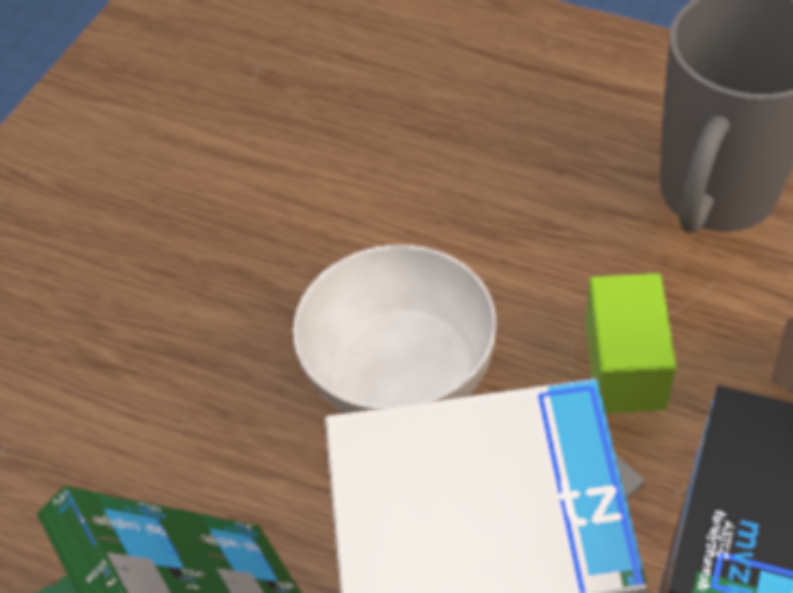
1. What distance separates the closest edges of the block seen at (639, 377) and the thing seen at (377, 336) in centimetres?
4.6 centimeters
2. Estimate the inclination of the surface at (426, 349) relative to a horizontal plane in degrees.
0 degrees
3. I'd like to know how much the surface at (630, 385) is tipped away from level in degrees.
90 degrees
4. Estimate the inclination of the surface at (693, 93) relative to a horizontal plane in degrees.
89 degrees
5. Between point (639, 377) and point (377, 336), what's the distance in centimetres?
13.5 centimeters
